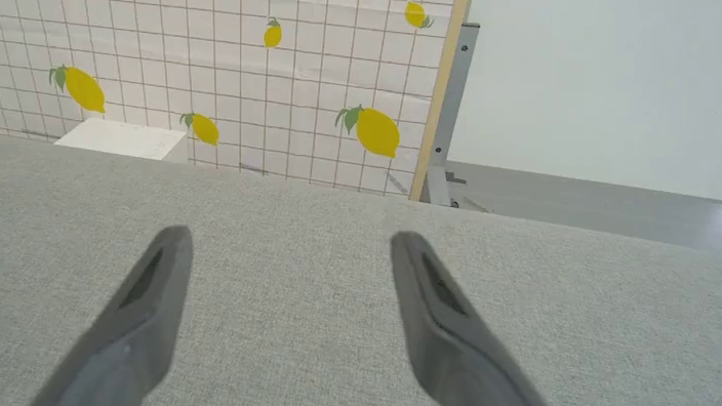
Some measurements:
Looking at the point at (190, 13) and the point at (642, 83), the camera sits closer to the point at (190, 13).
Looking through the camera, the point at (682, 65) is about 1.00 metres away.
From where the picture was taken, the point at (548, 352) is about 0.31 metres away.
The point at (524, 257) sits 0.40 metres from the camera.
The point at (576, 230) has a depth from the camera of 0.45 metres.
